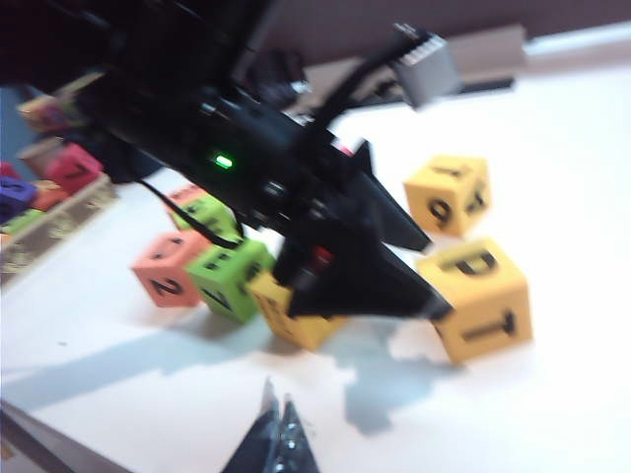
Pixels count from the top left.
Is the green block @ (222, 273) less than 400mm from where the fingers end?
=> yes
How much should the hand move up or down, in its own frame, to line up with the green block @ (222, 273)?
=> down 125mm
